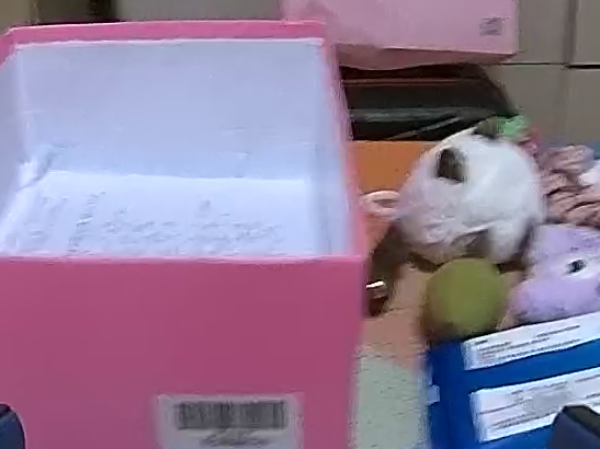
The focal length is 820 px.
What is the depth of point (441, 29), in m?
1.045
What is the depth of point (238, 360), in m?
0.257
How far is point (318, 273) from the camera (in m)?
0.241
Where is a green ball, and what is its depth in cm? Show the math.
Position in the image: (466, 294)
Endpoints: (425, 299), (507, 299)
Size in the image = 507 − 425 = 82 px
Real size ≈ 3.8 cm
Depth = focal length × real size / size in the image = 820 × 3.8 / 82 = 38.0 cm
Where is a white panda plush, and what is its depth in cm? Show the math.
Position in the image: (473, 195)
Endpoints: (400, 196), (542, 199)
Size in the image = √((542 − 400)² + (199 − 196)²) = 142 px
Real size ≈ 7.8 cm
Depth = focal length × real size / size in the image = 820 × 7.8 / 142 = 45.0 cm
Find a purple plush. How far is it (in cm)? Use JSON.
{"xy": [582, 269], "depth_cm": 36.9}
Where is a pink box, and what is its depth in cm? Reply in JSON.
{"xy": [204, 299], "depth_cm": 24.5}
